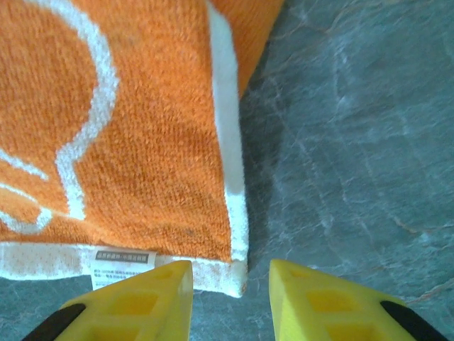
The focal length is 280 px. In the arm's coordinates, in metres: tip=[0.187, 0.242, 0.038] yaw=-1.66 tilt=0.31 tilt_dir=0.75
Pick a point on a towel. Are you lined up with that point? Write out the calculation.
Towel: at (142, 142)
Going straight down, the gripper lands at: (243, 241)
Error right in the picture ≈ -0.038 m
Error up in the picture ≈ 0.041 m
Picture right, in the arm's axes = (cos(yaw), sin(yaw)) = (cos(-1.66), sin(-1.66)) = (-0.089, -0.996)
Picture up, in the arm's axes = (-sin(yaw), cos(yaw)) = (0.996, -0.089)
Move = error right × picture right + error up × picture up = -0.038 × (-0.089, -0.996) + 0.041 × (0.996, -0.089) = (0.044, 0.034) m
Target = tip + move = (0.187, 0.242) + (0.044, 0.034) = (0.231, 0.276) m
Length of the move = √(0.044² + 0.034²) = 0.056 m
Lined up (within 0.02 m)? 0.056 ≥ 0.02, so no
